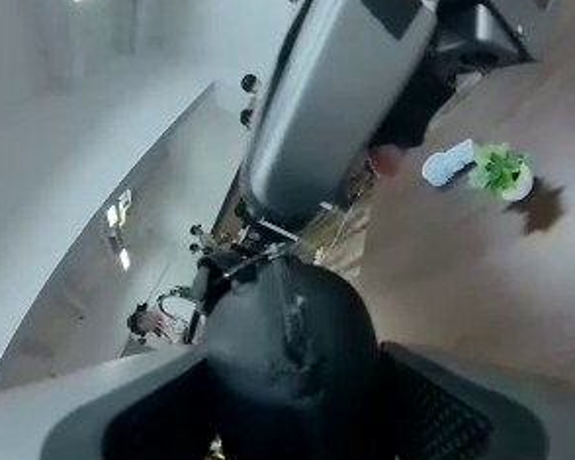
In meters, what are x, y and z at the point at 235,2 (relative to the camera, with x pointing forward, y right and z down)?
(2.531, -0.558, -2.333)

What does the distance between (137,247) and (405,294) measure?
19.640 ft

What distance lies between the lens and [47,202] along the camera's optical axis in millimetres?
2010

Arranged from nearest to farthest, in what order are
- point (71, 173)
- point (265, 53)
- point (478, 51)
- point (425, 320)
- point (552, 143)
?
point (478, 51)
point (552, 143)
point (425, 320)
point (71, 173)
point (265, 53)

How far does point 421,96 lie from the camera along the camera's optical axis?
0.409 feet

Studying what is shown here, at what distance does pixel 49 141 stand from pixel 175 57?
5.911 feet

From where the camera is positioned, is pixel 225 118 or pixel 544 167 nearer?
pixel 544 167

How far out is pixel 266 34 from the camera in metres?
2.76

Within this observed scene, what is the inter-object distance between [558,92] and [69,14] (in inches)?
122.59

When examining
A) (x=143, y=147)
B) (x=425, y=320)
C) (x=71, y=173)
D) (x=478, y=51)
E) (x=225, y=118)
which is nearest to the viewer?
(x=478, y=51)

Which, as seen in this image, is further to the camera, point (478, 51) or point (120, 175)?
point (120, 175)

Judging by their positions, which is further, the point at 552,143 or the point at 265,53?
the point at 265,53

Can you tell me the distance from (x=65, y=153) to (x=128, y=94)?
924 mm

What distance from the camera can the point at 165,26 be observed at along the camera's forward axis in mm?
2866

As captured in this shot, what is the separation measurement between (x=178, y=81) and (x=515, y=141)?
341.8cm

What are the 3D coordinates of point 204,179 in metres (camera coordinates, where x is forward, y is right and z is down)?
(5.282, -1.535, -0.924)

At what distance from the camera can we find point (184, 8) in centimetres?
266.5

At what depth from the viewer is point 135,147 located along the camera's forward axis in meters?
2.51

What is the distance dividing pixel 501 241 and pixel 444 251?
129mm

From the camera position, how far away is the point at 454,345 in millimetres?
404

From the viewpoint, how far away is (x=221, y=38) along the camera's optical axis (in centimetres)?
289.4

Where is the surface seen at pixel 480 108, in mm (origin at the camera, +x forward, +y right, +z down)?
(599, 467, -288)

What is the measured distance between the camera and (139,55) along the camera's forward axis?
9.611ft
